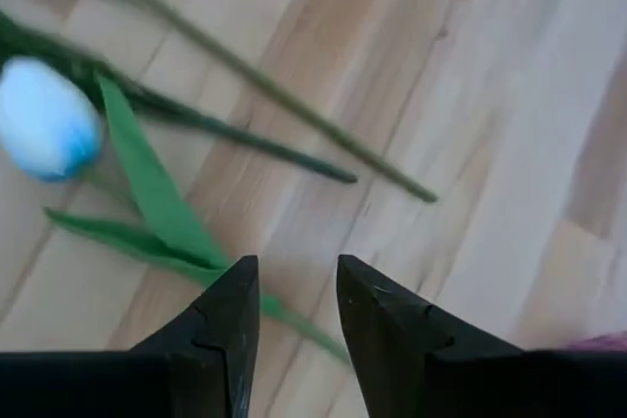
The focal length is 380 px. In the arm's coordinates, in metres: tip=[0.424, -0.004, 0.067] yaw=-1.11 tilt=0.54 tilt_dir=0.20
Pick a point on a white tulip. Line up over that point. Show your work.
White tulip: pixel (39, 114)
Spot straight below the gripper: (263, 271)
Offset right in the picture: about -0.091 m
Offset up in the picture: about 0.058 m
Picture right, in the arm's axes = (cos(yaw), sin(yaw)) = (cos(-1.11), sin(-1.11)) = (0.445, -0.896)
Picture up, in the arm's axes = (-sin(yaw), cos(yaw)) = (0.896, 0.445)
Move = offset right * picture right + offset up * picture up = -0.091 * (0.445, -0.896) + 0.058 * (0.896, 0.445) = (0.011, 0.107) m
Goal = tip + move = (0.424, -0.004) + (0.011, 0.107) = (0.435, 0.103) m
Distance to move = sqrt(0.011^2 + 0.107^2) = 0.108 m
Lined up to begin with (within 0.02 m)? 0.108 >= 0.02, so no
